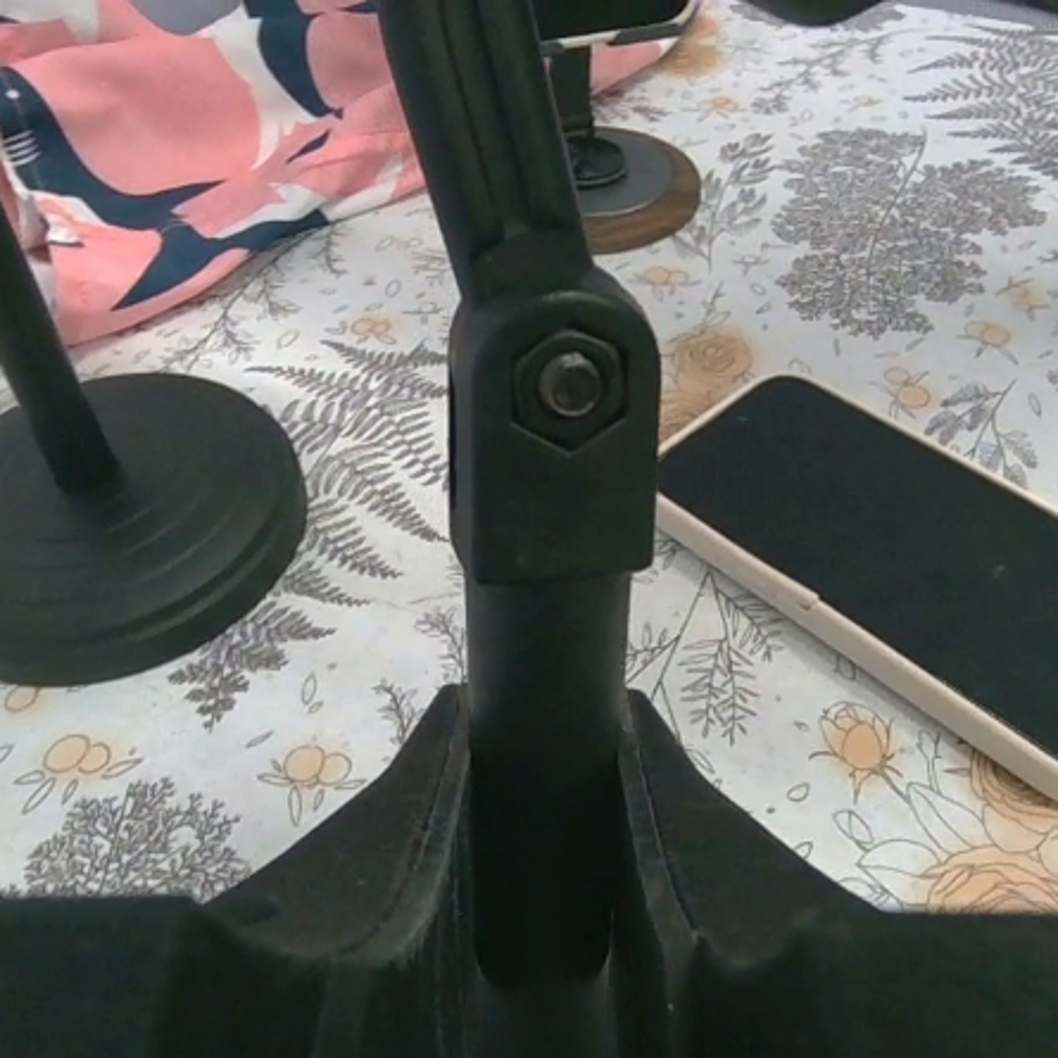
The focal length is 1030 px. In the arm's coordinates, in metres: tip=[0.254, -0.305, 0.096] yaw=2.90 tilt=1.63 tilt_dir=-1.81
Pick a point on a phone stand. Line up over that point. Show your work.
Phone stand: at (538, 956)
Going straight down, the gripper lands at: (553, 709)
Error right in the picture ~ 0.000 m
Error up in the picture ~ -0.040 m
Picture right, in the arm's axes = (cos(yaw), sin(yaw)) = (cos(2.90), sin(2.90)) = (-0.971, 0.239)
Picture up, in the arm's axes = (-sin(yaw), cos(yaw)) = (-0.239, -0.971)
Move = error right * picture right + error up * picture up = 0.000 * (-0.971, 0.239) + (-0.040) * (-0.239, -0.971) = (0.010, 0.039) m
New position = tip + move = (0.254, -0.305) + (0.010, 0.039) = (0.264, -0.266) m
Distance to move = sqrt(0.010**2 + 0.039**2) = 0.040 m
Lined up before the move (within 0.02 m)? 0.040 >= 0.02, so no
